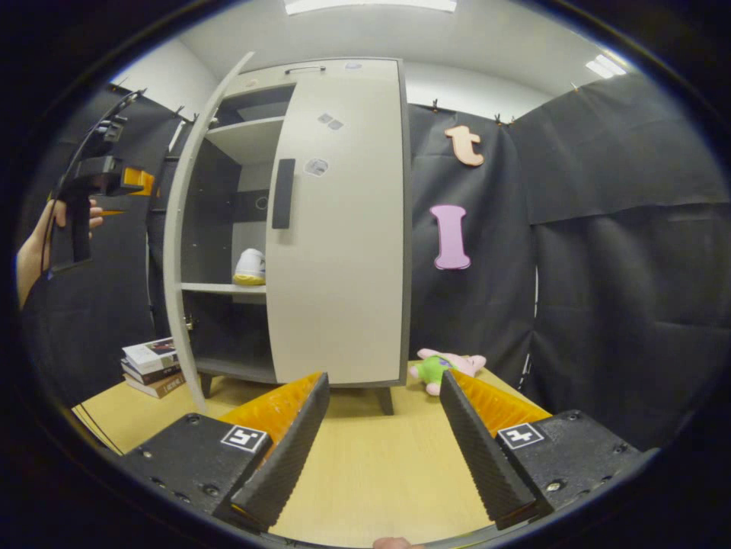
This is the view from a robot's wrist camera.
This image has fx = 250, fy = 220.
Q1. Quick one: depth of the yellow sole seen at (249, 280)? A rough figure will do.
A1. Maybe 430 mm.

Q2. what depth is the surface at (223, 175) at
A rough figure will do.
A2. Looks like 594 mm.

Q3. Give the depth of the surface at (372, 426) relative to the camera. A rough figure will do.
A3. Close to 425 mm.

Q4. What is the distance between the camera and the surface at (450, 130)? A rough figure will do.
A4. It's 1017 mm away.

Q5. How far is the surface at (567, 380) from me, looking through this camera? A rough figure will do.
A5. It's 717 mm away.

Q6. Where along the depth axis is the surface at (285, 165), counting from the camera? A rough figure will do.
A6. Around 365 mm.

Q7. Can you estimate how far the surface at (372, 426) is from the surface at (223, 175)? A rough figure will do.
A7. Straight line: 850 mm.

